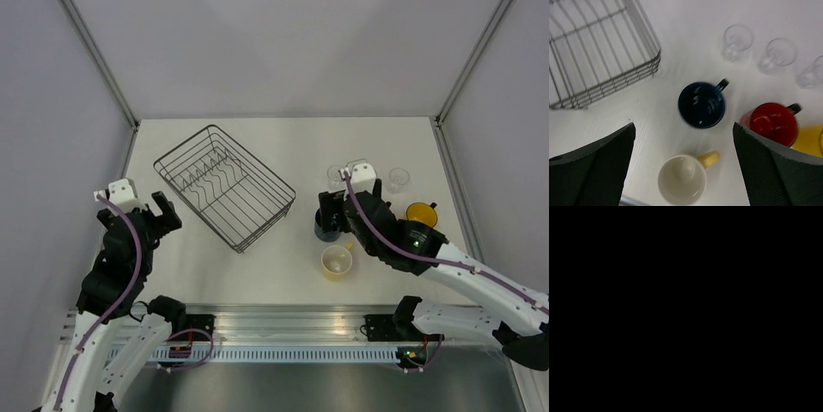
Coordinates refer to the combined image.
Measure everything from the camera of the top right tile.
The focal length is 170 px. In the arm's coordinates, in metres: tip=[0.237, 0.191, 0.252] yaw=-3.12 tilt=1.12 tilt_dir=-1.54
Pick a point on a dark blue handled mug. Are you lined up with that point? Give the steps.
Dark blue handled mug: at (702, 105)
Going straight down, the gripper lands at: (686, 139)
Gap right in the picture ≈ 0.038 m
Gap up in the picture ≈ 0.074 m
Picture right, in the arm's axes = (cos(yaw), sin(yaw)) = (cos(-3.12), sin(-3.12)) = (-1.000, -0.022)
Picture up, in the arm's axes = (-sin(yaw), cos(yaw)) = (0.022, -1.000)
Move = gap right · picture right + gap up · picture up = 0.038 · (-1.000, -0.022) + 0.074 · (0.022, -1.000) = (-0.036, -0.075) m
Goal = tip + move = (0.237, 0.191) + (-0.036, -0.075) = (0.201, 0.116) m
Distance to move = √((-0.036)² + (-0.075)²) = 0.083 m
Lined up (within 0.02 m)? 0.083 ≥ 0.02, so no
